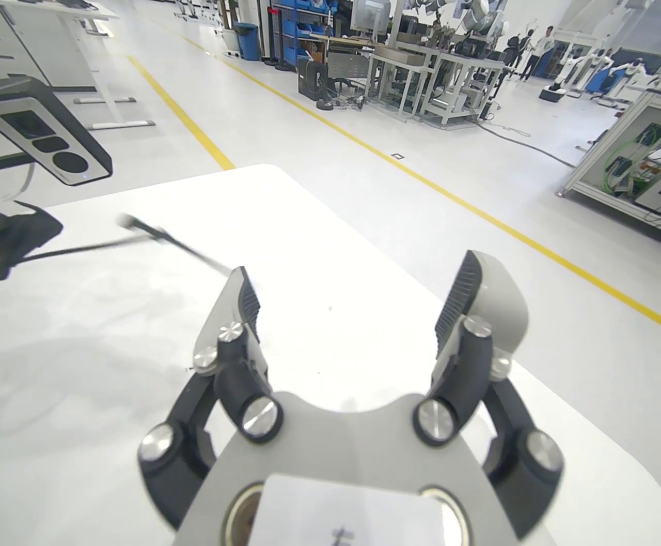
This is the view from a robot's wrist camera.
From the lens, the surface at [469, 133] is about 3.421 meters away.
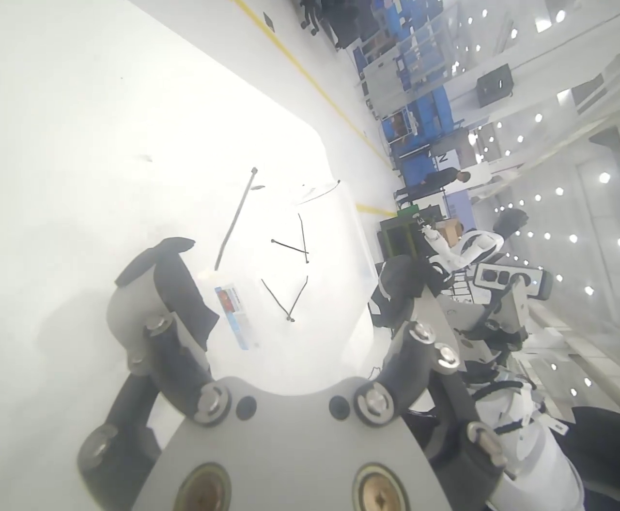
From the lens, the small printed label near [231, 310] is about 0.184 meters away.
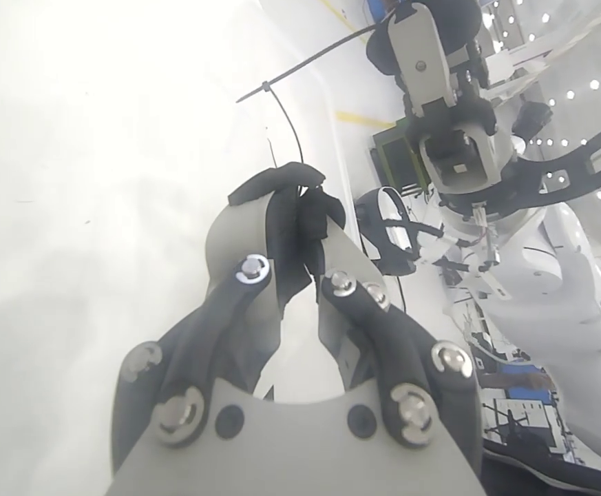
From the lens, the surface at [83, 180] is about 0.238 meters away.
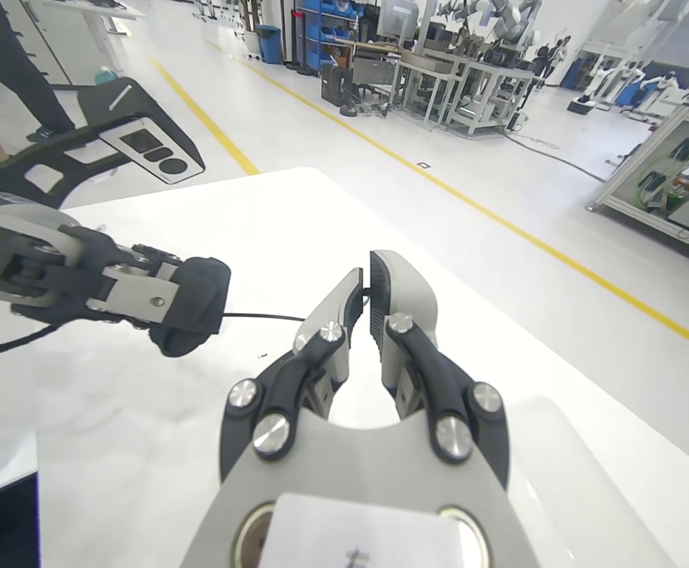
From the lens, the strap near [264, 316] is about 0.375 meters away.
